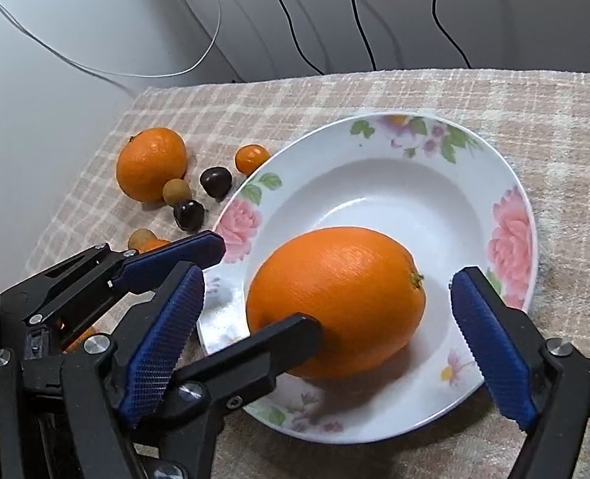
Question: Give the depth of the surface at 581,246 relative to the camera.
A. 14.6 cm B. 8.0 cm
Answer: A

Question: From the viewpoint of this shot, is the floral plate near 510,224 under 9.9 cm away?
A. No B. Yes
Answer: A

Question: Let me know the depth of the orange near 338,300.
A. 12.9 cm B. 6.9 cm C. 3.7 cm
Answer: A

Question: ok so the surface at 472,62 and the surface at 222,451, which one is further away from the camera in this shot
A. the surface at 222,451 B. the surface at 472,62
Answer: B

